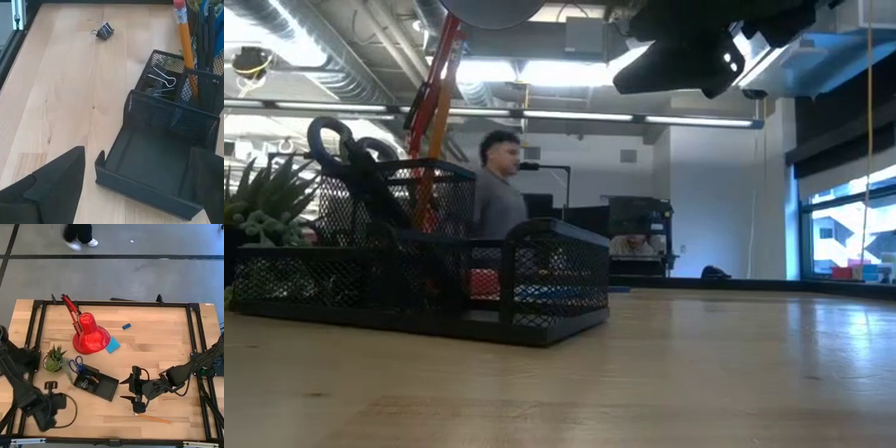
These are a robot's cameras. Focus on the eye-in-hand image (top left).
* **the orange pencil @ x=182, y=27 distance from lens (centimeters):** 16
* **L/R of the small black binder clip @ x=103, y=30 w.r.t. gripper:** left
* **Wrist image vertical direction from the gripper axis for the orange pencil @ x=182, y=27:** up
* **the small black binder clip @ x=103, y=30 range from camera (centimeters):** 40
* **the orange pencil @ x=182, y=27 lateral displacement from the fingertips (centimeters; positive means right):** +4
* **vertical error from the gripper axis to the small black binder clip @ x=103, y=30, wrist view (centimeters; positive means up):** +7
